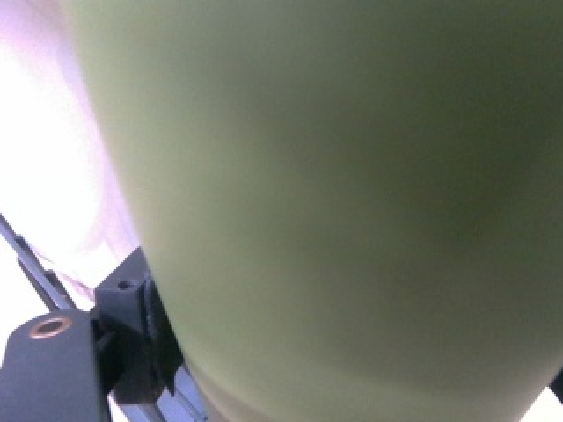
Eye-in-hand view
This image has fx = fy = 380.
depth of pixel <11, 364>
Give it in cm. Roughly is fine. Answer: 6
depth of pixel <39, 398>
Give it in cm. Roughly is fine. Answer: 5
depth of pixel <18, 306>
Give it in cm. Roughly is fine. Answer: 25
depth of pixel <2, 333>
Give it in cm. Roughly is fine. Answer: 24
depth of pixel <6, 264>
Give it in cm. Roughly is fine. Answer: 28
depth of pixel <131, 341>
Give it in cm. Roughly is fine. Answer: 7
